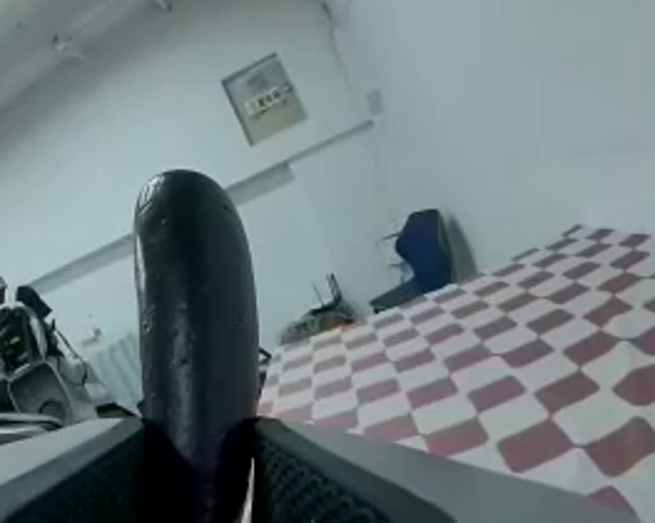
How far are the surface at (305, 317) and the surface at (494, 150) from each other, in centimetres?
179.6 centimetres.

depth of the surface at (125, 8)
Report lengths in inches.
88.4 inches.

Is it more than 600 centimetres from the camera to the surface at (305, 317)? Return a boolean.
False

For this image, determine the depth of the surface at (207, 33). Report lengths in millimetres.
2465 millimetres.

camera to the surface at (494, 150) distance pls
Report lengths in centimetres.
143.8 centimetres.

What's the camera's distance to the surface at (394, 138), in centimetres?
255.8 centimetres.

